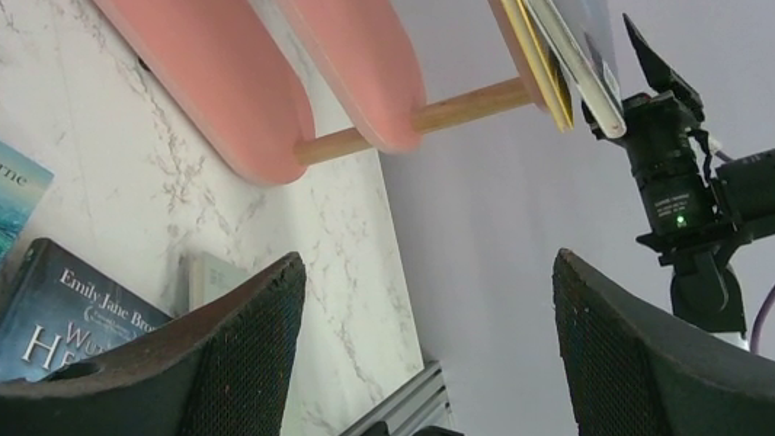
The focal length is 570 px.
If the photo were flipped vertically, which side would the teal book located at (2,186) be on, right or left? left
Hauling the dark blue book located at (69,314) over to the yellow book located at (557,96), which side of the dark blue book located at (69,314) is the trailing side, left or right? left
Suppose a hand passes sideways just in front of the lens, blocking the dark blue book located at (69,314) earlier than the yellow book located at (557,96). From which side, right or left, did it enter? left
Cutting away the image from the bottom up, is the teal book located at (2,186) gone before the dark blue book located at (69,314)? no
